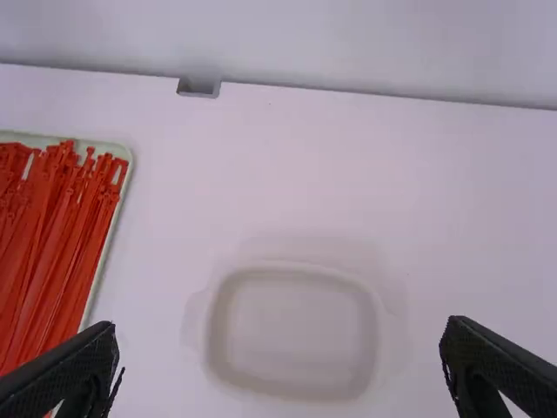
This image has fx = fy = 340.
By how much, and which way, is the shallow white dish at column 296, row 335 off to the side of the gripper? Roughly is fine. Tell me briefly.
18 millimeters to the right, more or less.
Would a 500 millimeters advance of the TCP along its approach vector fall short of the shallow white dish at column 296, row 335?
no
